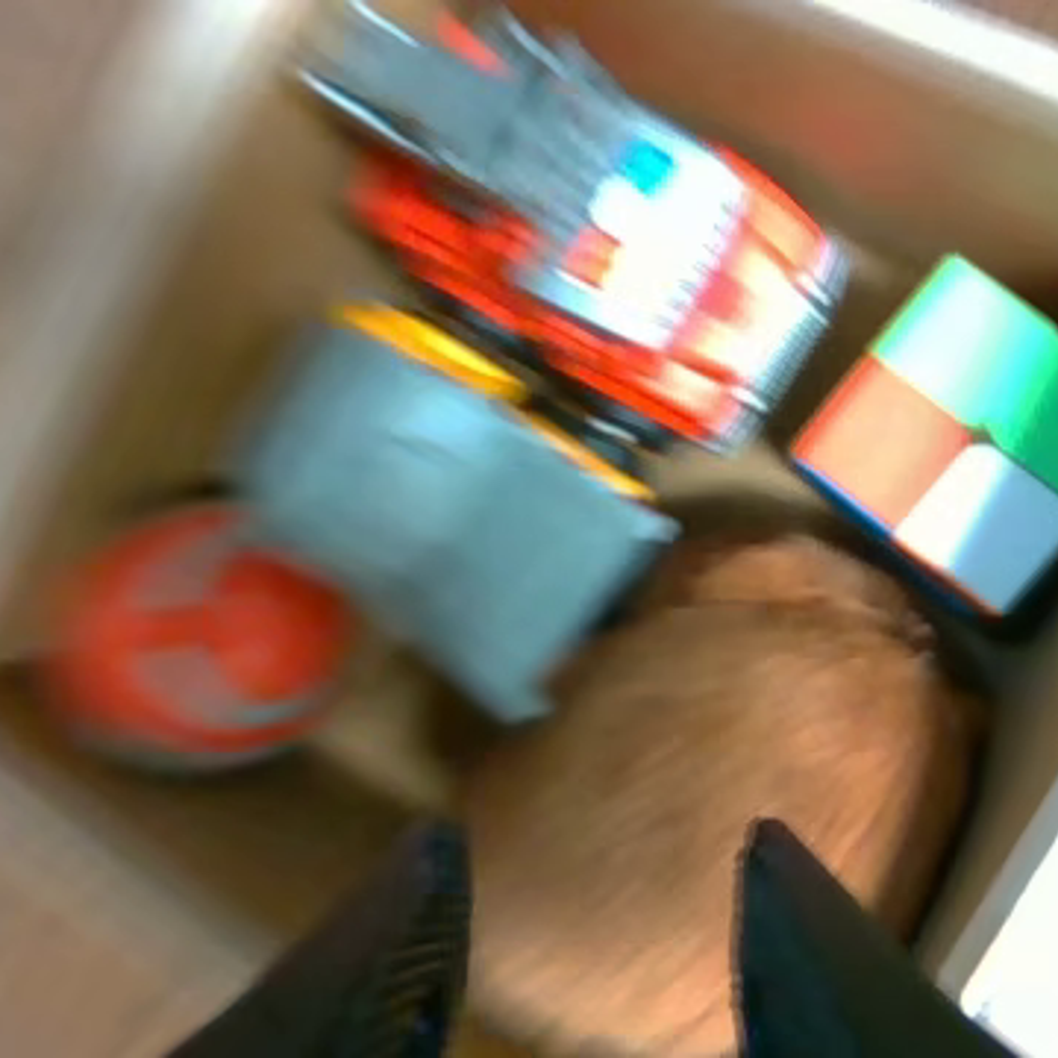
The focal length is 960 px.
Input: A crop window starts centred on the image; to move it farther from the coloured cube at (974, 442), should it slide left or right?
Output: left
Input: Tapping the brown plush toy on its right side as the camera sees it: will that move the brown plush toy away from the coloured cube at (974, 442)?
Output: yes
Input: To slide the red ball away from the brown plush toy, which way do I push it, left or right, from the camera's view?
Output: left
Input: Turning the picture 90 degrees clockwise into portrait, which half would hold the red ball, the top or bottom?
Output: top
Input: To crop the brown plush toy out of the photo while keeping the coloured cube at (974, 442), which edge should you trim from: bottom or top?
Output: bottom
